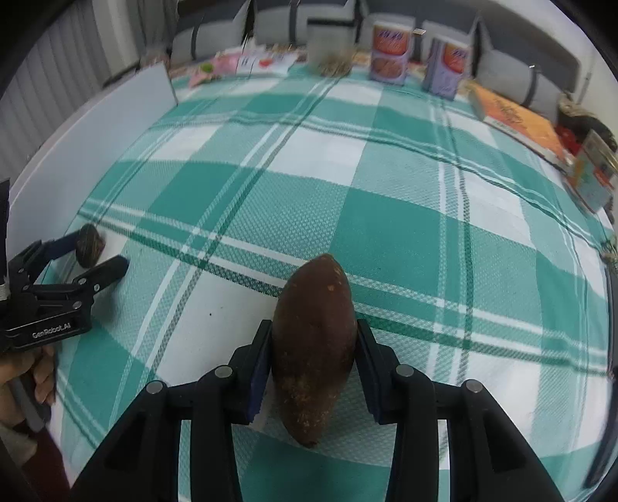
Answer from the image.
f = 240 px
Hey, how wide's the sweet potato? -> 3.4 centimeters
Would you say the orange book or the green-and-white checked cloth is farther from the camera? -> the orange book
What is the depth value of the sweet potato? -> 9.2 centimeters
